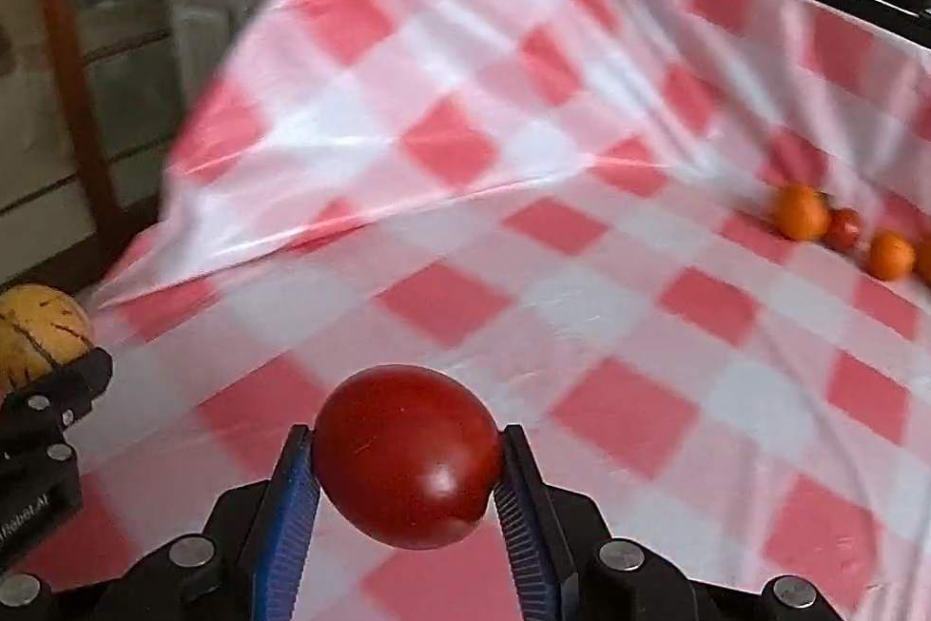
### Turn the photo upside down with a half-turn. Is the red tomato near column 404, row 442 then to the right or left of the orange near column 801, row 215?
right

### If this photo were flipped upside down, would the red tomato near column 404, row 442 appear below the orange near column 801, row 215?
no

### If one person said the red tomato near column 404, row 442 is left of the orange near column 801, row 215 and another said the orange near column 801, row 215 is left of the red tomato near column 404, row 442, which claim would be right, the second claim or the first claim?
the first claim

